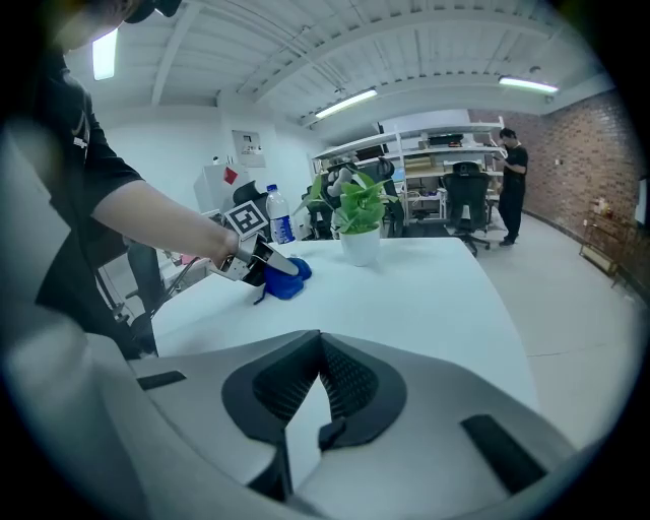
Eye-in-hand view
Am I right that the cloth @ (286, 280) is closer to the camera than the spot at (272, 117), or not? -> Yes
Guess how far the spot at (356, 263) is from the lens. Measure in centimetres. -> 34.4 centimetres
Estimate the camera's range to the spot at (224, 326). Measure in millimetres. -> 247 millimetres
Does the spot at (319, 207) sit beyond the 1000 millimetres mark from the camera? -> Yes
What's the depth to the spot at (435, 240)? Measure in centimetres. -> 38.8 centimetres
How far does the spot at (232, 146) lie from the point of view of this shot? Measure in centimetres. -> 169.7 centimetres
